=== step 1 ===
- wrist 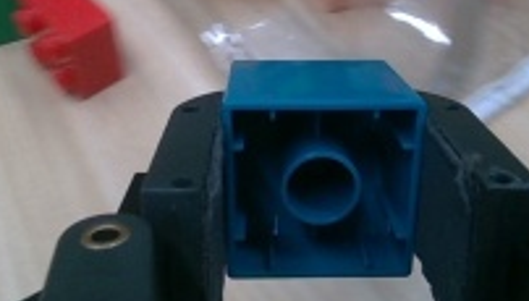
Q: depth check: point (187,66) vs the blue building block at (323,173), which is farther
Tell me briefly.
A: Point (187,66), by depth.
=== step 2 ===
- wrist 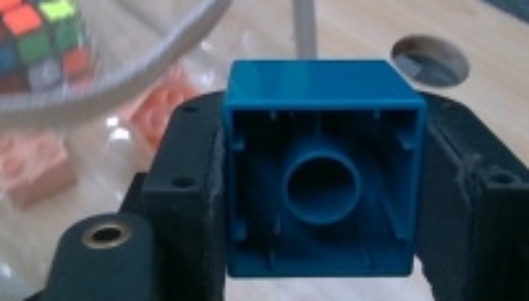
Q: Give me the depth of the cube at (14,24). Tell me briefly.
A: Estimated at 0.265 metres.
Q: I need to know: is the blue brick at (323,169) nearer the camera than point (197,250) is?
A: No.
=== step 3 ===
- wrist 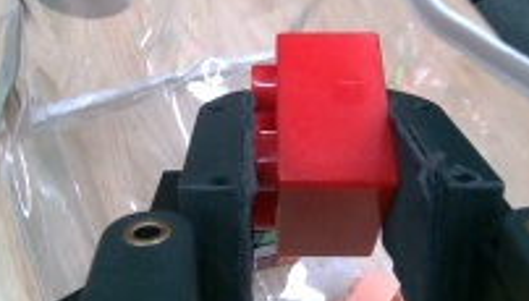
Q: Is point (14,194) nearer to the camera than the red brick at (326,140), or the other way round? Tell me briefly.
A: The red brick at (326,140) is closer.
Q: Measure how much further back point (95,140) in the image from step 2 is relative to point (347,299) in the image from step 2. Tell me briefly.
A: Just about 0.044 metres.
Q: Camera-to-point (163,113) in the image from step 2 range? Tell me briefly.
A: I'd estimate 0.283 metres.
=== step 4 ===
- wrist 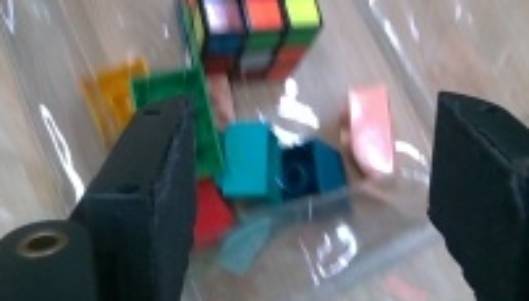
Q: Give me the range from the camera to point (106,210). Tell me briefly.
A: Its depth is about 0.072 metres.
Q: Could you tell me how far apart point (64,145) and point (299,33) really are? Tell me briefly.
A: Around 0.123 metres.
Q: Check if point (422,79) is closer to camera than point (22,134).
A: No.
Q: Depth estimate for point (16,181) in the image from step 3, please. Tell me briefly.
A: Estimated at 0.309 metres.
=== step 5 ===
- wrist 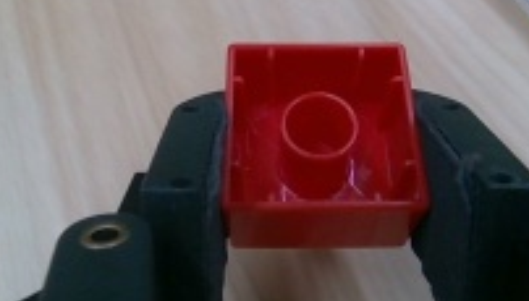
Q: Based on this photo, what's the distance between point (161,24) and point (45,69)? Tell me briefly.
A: 0.034 metres or so.
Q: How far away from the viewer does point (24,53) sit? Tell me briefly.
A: Roughly 0.157 metres.
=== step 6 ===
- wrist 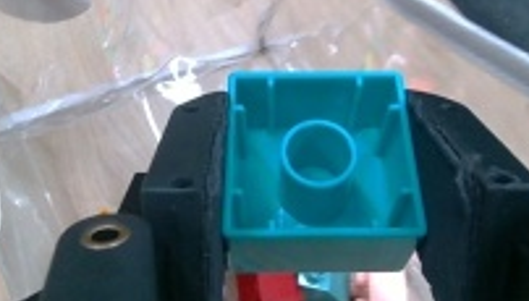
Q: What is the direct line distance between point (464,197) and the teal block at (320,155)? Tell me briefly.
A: Straight line: 0.028 metres.
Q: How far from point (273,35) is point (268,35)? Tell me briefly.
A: About 0.008 metres, straight-line.
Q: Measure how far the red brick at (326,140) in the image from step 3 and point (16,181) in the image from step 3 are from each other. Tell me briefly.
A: Close to 0.258 metres.
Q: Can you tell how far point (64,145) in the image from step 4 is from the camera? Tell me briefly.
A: About 0.271 metres.
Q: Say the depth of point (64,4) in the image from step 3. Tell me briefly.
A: Roughly 0.183 metres from the viewpoint.
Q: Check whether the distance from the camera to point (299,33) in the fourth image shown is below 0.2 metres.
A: No.
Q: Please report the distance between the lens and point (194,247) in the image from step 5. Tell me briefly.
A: That's 0.072 metres.
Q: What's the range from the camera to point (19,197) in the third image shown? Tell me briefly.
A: It's roughly 0.305 metres from the lens.
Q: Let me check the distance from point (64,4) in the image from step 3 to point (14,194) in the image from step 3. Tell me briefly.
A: Close to 0.156 metres.
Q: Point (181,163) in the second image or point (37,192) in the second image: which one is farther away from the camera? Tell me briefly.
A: The farther one is point (37,192) in the second image.
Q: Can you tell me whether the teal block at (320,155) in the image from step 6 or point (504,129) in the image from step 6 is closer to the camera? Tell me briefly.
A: That would be the teal block at (320,155) in the image from step 6.
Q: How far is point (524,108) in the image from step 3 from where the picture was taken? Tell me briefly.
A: Close to 0.428 metres.
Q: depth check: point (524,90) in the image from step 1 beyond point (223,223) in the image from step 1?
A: Yes.
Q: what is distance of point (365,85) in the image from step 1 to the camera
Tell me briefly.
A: I'd say 0.093 metres.
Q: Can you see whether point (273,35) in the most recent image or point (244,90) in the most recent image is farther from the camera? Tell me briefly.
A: That's point (273,35) in the most recent image.
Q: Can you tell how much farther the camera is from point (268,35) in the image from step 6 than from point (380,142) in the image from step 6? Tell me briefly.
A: 0.298 metres, approximately.
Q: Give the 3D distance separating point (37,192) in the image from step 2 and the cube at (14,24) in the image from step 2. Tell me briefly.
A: Roughly 0.080 metres in a straight line.
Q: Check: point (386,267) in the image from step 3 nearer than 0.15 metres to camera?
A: No.
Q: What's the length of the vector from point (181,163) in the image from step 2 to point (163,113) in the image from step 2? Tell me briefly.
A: They're about 0.210 metres apart.
